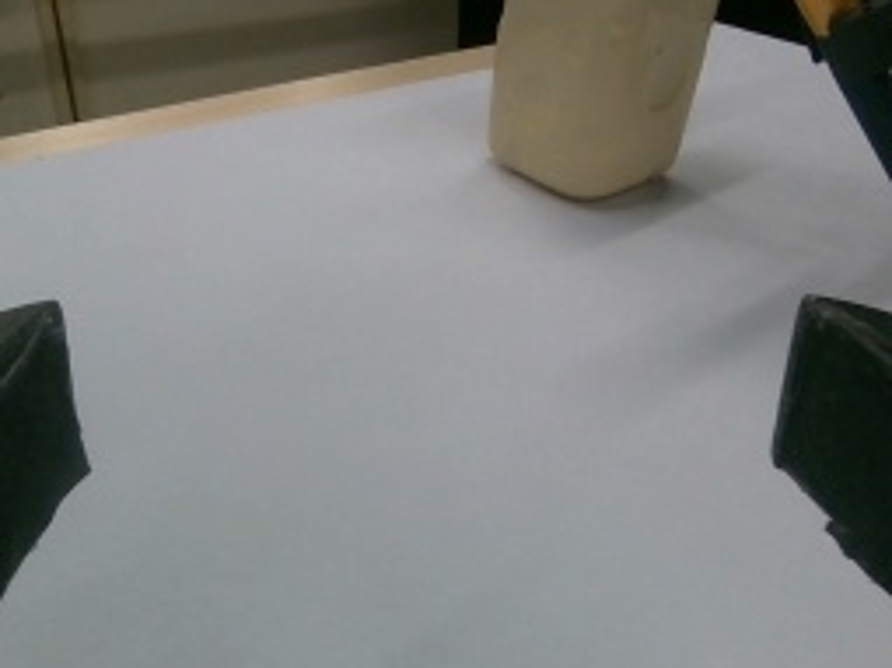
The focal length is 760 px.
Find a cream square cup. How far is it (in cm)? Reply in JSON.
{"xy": [599, 50], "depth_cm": 33.6}
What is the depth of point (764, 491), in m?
0.227
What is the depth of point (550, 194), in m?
0.390
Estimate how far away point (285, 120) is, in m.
0.470
